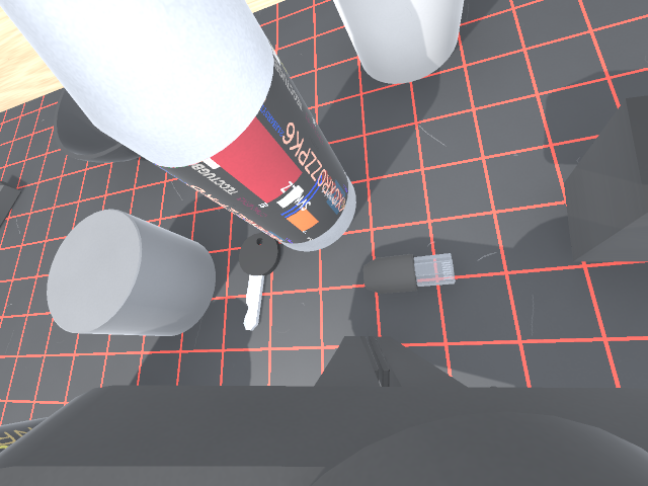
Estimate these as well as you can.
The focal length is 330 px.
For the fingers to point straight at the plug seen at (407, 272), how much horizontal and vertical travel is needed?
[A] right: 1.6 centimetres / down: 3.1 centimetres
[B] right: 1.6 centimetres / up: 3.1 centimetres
[B]
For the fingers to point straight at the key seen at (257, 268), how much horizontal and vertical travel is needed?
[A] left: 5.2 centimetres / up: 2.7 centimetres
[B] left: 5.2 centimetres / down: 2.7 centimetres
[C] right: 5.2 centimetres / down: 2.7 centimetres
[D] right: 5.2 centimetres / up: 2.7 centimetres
[A]
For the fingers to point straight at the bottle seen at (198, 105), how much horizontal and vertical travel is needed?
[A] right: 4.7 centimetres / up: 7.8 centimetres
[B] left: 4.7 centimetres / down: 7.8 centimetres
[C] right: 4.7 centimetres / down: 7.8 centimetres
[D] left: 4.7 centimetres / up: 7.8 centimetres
[D]
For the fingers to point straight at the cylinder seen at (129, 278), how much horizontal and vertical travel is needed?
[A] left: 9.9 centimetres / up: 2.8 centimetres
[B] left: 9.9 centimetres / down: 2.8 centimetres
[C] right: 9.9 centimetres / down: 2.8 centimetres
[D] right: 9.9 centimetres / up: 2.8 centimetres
[A]
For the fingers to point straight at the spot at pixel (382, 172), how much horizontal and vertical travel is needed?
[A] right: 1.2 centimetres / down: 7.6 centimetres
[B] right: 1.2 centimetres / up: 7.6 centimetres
[B]
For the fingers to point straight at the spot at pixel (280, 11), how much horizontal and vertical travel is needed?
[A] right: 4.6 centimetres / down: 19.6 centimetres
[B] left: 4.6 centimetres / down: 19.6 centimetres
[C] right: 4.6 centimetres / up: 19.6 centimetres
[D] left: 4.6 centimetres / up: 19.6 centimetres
[D]
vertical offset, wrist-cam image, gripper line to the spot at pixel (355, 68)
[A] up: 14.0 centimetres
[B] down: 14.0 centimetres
[A]
